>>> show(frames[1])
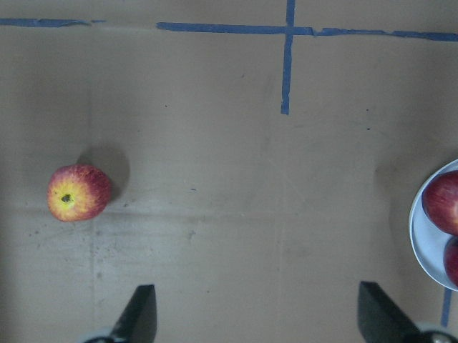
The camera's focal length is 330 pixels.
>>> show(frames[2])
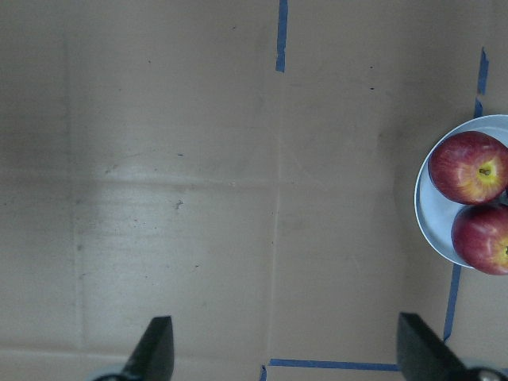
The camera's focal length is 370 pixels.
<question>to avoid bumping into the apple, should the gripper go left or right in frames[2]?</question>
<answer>left</answer>
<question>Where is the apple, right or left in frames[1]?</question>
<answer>left</answer>
